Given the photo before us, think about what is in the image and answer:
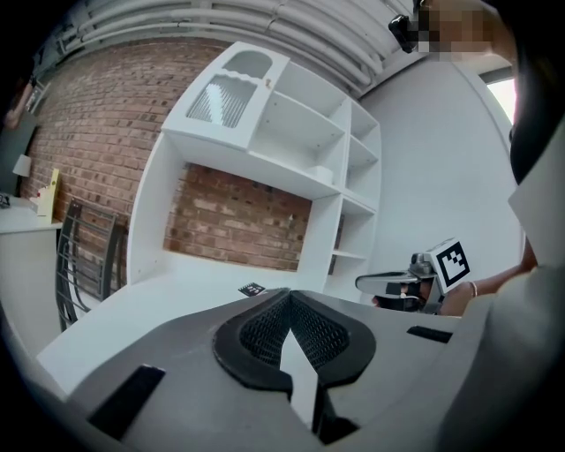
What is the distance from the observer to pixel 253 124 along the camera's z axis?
14.64 inches

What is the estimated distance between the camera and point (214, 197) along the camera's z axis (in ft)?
2.048

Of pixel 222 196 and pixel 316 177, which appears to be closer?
pixel 316 177

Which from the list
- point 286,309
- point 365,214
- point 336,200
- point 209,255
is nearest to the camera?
point 286,309

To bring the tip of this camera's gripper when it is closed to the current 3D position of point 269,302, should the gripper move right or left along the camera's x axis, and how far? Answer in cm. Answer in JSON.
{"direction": "left", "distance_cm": 2.0}

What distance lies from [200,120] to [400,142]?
1.191m

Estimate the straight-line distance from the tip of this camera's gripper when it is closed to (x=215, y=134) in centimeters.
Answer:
45.2

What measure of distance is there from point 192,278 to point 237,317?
58.2 cm

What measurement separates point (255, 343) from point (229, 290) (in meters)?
0.506

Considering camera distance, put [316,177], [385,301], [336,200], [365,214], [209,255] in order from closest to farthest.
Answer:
[385,301], [316,177], [336,200], [209,255], [365,214]

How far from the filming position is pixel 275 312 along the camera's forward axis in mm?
88

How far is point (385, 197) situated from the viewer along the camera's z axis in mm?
786

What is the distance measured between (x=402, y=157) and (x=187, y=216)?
136.0 cm

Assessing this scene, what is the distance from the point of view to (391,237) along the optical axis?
0.701 m

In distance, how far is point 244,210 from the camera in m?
0.688

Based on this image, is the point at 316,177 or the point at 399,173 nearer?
the point at 316,177

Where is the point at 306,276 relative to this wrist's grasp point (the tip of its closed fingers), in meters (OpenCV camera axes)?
(0.094, 0.204, 0.514)

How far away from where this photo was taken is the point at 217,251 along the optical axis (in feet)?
2.095

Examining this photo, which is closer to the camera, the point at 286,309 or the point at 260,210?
the point at 286,309

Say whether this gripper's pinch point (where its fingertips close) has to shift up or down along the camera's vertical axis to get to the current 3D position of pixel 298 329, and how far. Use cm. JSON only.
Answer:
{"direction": "down", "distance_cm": 3.2}

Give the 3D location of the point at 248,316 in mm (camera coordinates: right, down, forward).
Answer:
(-22, 54, 67)

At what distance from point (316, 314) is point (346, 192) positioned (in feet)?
1.852

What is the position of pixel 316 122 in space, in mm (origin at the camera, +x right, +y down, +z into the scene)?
(144, -485, 535)

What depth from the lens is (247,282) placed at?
582 millimetres

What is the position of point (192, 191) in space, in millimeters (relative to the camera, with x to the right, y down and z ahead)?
(-471, -167, 579)

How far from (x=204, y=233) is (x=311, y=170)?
592mm

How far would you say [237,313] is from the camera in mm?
70
